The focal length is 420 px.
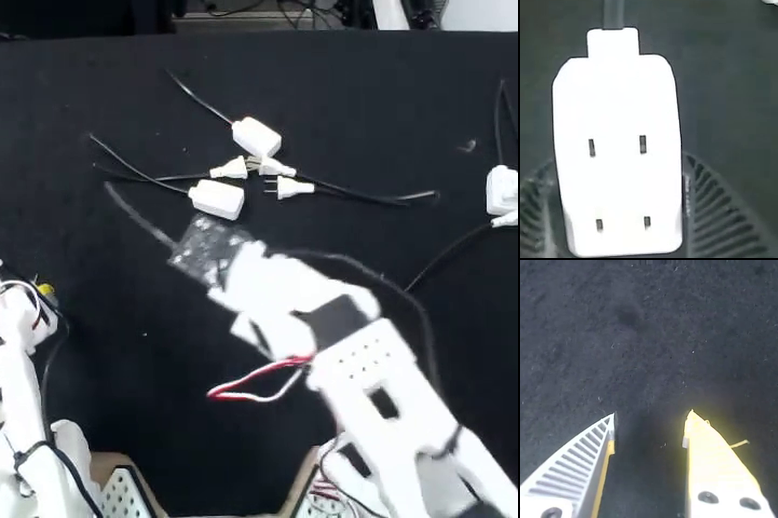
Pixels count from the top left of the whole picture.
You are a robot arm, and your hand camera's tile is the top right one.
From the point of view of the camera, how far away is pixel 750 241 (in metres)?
0.094

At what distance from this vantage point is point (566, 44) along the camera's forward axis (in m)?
0.184

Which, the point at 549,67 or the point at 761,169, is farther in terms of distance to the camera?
the point at 761,169

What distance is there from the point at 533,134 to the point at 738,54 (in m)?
0.104

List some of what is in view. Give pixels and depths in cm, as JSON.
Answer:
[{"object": "white two-socket outlet block", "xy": [617, 129], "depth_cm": 11.3}]

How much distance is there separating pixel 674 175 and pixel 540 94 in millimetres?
90

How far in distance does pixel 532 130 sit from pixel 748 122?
0.104 metres

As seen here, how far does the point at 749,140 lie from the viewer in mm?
209

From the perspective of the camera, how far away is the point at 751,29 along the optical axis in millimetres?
206

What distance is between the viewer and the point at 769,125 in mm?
211

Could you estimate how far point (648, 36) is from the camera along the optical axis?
0.193m

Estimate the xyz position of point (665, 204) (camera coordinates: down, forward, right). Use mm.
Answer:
(21, 118, 5)

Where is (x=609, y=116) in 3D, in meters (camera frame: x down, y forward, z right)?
(-0.003, 0.112, -0.011)

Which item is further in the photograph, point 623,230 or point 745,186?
point 745,186

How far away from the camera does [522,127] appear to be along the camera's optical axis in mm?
181

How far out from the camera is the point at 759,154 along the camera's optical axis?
0.211m

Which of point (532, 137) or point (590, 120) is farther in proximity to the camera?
point (532, 137)

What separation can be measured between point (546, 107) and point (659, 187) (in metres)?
0.085
